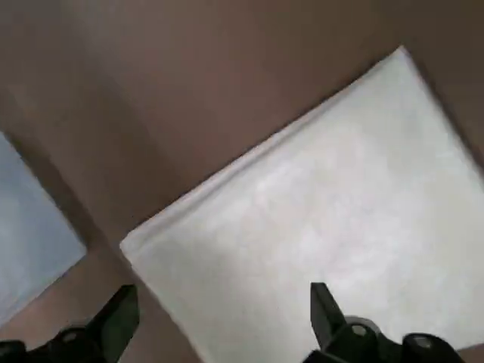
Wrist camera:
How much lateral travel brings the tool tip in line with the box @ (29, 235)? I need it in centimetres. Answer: Left: 29.0 centimetres
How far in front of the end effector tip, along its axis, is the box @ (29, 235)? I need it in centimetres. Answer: 24.4 centimetres
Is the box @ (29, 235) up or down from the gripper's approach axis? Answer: Down
